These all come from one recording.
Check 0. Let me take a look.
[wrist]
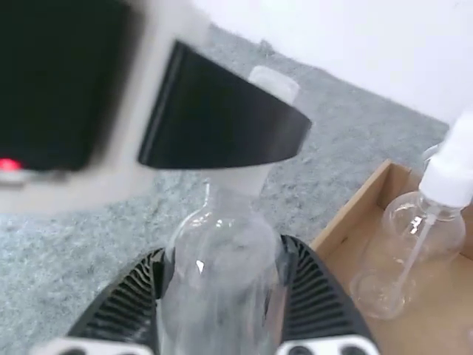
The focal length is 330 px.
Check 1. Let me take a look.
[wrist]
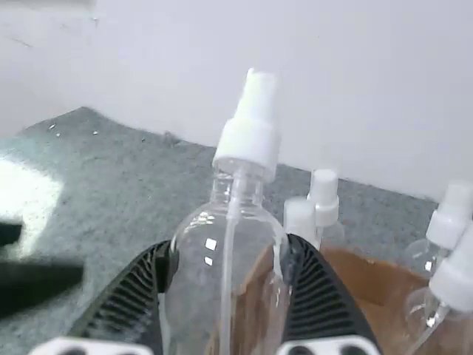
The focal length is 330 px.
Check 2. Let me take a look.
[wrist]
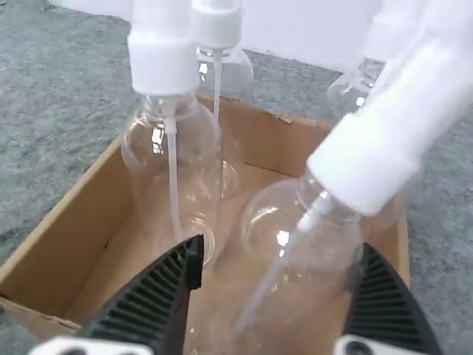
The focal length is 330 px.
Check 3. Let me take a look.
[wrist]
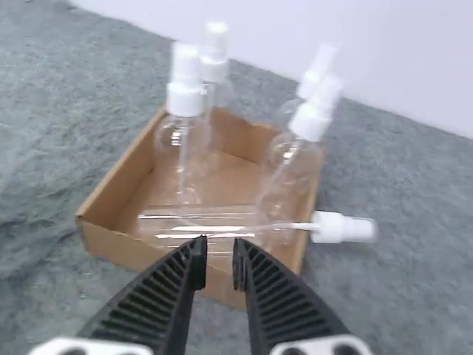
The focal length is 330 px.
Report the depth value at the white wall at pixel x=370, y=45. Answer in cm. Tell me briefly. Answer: Roughly 49.1 cm.
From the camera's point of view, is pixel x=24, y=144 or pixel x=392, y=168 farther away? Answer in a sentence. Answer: It's pixel x=392, y=168.
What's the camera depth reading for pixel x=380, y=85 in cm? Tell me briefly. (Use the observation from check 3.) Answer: About 52.7 cm from the camera.
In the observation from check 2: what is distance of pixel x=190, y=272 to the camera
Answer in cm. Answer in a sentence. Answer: I'd estimate 11.2 cm.
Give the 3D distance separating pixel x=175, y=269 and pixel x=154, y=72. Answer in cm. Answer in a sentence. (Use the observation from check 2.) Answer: I'd say 6.3 cm.
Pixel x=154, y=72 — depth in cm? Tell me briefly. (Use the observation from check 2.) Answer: 10.8 cm from the camera.
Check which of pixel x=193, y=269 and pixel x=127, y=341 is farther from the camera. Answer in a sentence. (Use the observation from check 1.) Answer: Pixel x=193, y=269 lies farther out.
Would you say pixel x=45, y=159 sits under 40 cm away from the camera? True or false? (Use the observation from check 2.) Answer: true
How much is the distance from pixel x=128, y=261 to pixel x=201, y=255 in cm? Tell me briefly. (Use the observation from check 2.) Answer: Just about 9.4 cm.
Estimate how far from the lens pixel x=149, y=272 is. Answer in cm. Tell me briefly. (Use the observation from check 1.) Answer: Approximately 10.3 cm.
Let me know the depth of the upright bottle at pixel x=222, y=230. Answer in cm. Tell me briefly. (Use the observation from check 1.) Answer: About 11.4 cm from the camera.
